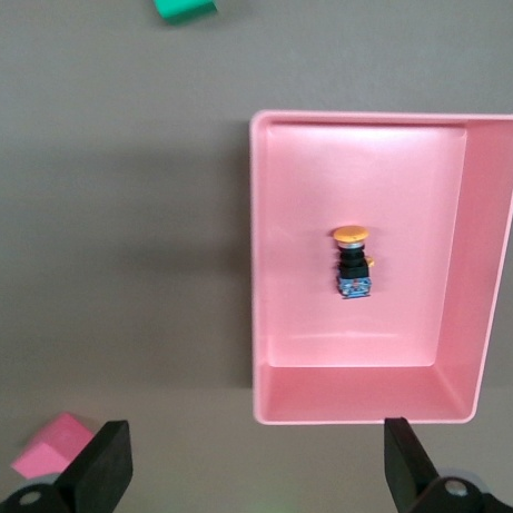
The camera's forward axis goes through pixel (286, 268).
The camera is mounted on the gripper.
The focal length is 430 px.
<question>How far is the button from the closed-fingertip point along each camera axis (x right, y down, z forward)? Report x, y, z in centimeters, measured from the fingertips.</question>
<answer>(8.4, -6.5, 32.7)</answer>
